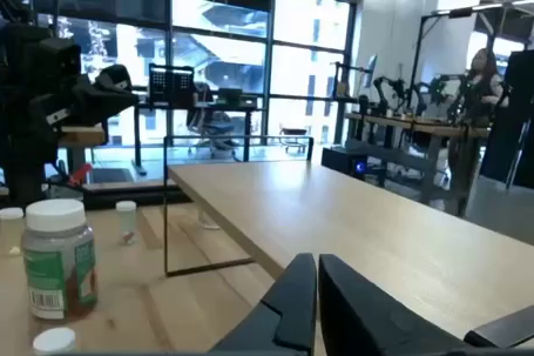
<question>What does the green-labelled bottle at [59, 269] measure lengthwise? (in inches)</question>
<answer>about 4.5 inches</answer>
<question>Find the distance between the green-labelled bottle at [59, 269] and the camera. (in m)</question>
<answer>about 0.363 metres</answer>
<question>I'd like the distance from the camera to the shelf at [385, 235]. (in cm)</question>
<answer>about 28.0 centimetres</answer>
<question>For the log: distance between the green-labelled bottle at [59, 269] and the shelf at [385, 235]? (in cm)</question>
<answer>about 30.4 centimetres</answer>
